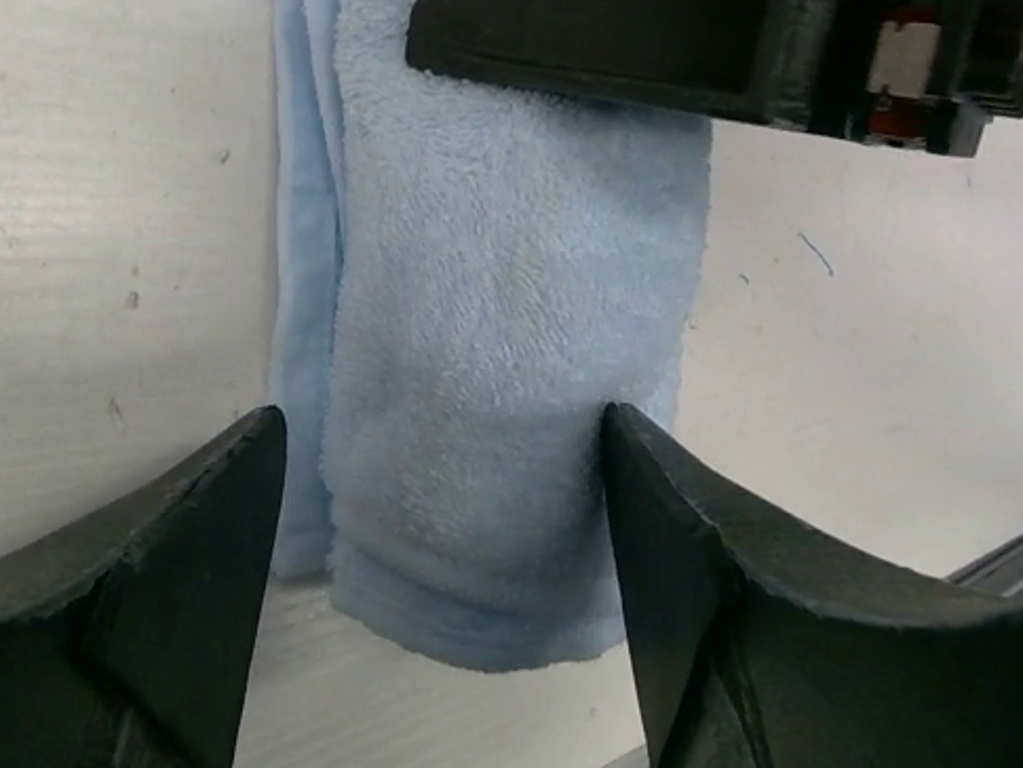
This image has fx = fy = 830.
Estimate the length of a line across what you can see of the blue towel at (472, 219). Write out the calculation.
Physical span: about 8.9 cm
Endpoints: (282, 219), (704, 221)
Span in the image = sqrt((704 - 282)^2 + (221 - 219)^2) = 422 px
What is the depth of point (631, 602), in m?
0.126
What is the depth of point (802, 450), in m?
0.284
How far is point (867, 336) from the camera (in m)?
0.314
